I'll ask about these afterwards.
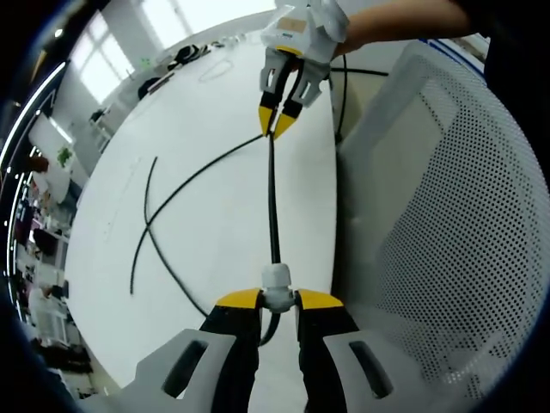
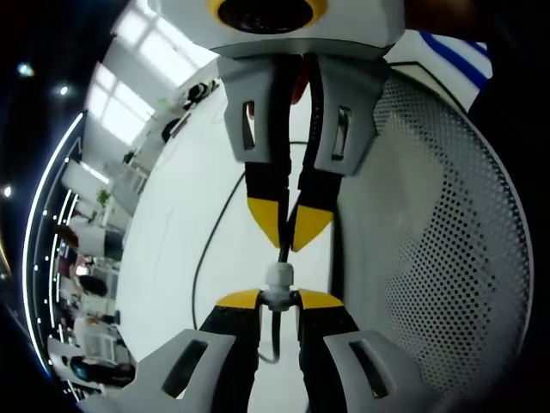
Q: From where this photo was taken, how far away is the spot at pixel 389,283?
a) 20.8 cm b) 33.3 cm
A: a) 20.8 cm
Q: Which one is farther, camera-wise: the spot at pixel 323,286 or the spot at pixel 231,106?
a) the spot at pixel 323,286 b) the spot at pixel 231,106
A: a) the spot at pixel 323,286
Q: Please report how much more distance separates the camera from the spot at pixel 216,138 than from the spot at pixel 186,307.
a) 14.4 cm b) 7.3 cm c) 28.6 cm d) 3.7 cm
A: c) 28.6 cm
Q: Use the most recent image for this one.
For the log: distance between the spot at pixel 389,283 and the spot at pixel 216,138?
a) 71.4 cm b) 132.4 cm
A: a) 71.4 cm
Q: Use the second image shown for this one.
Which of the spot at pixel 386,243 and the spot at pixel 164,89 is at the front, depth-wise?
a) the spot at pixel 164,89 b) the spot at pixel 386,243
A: b) the spot at pixel 386,243
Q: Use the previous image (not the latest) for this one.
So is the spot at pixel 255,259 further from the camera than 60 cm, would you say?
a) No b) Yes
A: a) No
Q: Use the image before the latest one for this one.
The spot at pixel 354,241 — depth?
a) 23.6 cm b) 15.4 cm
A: a) 23.6 cm
